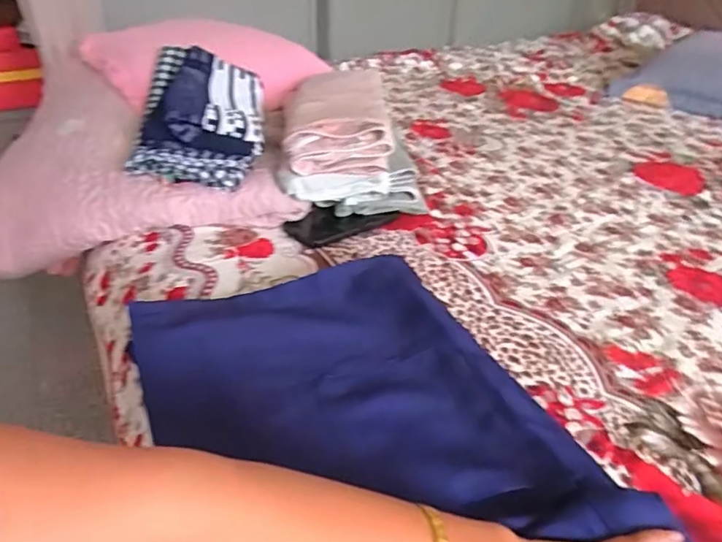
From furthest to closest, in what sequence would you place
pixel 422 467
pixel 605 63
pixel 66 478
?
pixel 605 63
pixel 422 467
pixel 66 478

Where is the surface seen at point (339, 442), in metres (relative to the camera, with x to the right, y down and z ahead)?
(-0.018, 0.137, 0.412)

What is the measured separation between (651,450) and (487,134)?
726 millimetres

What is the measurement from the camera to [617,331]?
1.860ft

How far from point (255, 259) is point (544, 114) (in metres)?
0.80

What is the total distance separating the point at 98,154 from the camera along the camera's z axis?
0.68m

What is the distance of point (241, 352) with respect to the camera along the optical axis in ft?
1.53

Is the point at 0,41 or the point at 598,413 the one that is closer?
the point at 598,413

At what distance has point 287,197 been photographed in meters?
0.69

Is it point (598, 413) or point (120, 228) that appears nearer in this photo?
point (598, 413)

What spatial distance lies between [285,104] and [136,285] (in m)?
0.40

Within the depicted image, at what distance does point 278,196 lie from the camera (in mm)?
687

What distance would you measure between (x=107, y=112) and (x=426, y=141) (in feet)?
1.77

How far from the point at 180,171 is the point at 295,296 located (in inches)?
9.87

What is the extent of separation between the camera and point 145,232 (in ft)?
2.19

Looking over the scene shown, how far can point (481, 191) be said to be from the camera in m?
0.82

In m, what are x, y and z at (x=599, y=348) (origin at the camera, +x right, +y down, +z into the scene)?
(0.252, 0.081, 0.543)

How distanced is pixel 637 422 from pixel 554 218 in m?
0.38

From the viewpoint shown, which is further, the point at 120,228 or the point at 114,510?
the point at 120,228

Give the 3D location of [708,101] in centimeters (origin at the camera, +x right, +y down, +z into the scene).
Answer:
(77.3, -37.8, 114.6)

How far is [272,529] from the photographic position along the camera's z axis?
23.9 centimetres

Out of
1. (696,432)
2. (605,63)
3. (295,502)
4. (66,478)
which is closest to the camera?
(66,478)

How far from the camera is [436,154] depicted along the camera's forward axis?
922mm
